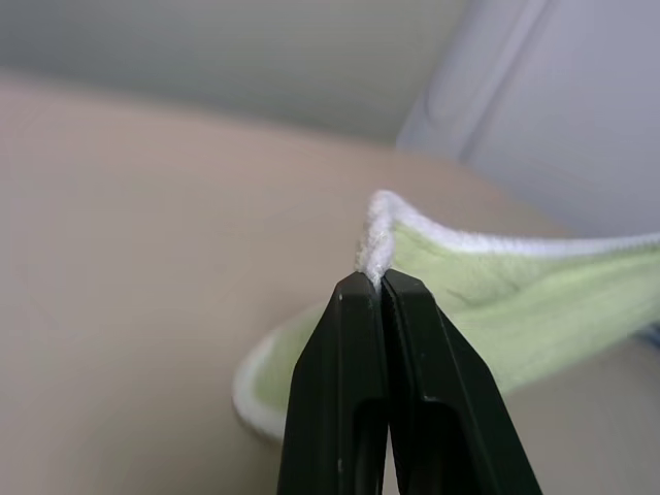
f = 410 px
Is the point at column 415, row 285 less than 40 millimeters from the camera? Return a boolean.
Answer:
False
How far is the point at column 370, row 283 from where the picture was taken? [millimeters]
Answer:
87 millimeters
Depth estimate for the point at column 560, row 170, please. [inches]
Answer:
33.9 inches
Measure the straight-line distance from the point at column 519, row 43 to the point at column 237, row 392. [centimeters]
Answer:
96.7 centimeters
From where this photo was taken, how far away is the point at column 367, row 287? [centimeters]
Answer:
8.2 centimeters
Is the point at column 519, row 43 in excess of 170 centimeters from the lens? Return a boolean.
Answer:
False
